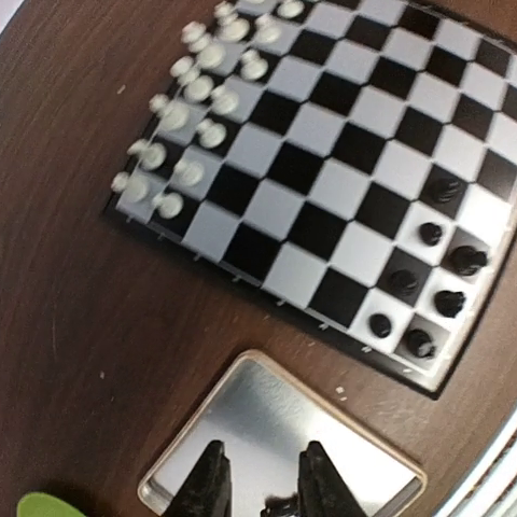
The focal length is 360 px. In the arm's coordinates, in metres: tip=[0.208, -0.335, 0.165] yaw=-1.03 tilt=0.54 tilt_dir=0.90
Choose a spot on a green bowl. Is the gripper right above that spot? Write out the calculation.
Green bowl: pixel (49, 503)
Where the gripper would land: (309, 362)
Error right in the image ≈ -0.254 m
Error up in the image ≈ -0.176 m
Image right, in the arm's axes = (cos(yaw), sin(yaw)) = (cos(-1.03), sin(-1.03)) = (0.515, -0.857)
Image up, in the arm's axes = (-sin(yaw), cos(yaw)) = (0.857, 0.515)
Move = error right × image right + error up × image up = -0.254 × (0.515, -0.857) + (-0.176) × (0.857, 0.515) = (-0.282, 0.127) m
New position = tip + move = (0.208, -0.335) + (-0.282, 0.127) = (-0.074, -0.208) m
Distance to move = √((-0.282)² + 0.127²) = 0.309 m
Lined up (within 0.02 m)? 0.309 ≥ 0.02, so no
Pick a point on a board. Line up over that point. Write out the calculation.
Board: pixel (386, 101)
Where the gripper would land: (309, 362)
Error right in the image ≈ 0.057 m
Error up in the image ≈ 0.178 m
Image right, in the arm's axes = (cos(yaw), sin(yaw)) = (cos(-1.03), sin(-1.03)) = (0.515, -0.857)
Image up, in the arm's axes = (-sin(yaw), cos(yaw)) = (0.857, 0.515)
Move = error right × image right + error up × image up = 0.057 × (0.515, -0.857) + 0.178 × (0.857, 0.515) = (0.182, 0.043) m
New position = tip + move = (0.208, -0.335) + (0.182, 0.043) = (0.390, -0.292) m
Distance to move = √(0.182² + 0.043²) = 0.187 m
Lined up already (within 0.02 m)? 0.187 ≥ 0.02, so no
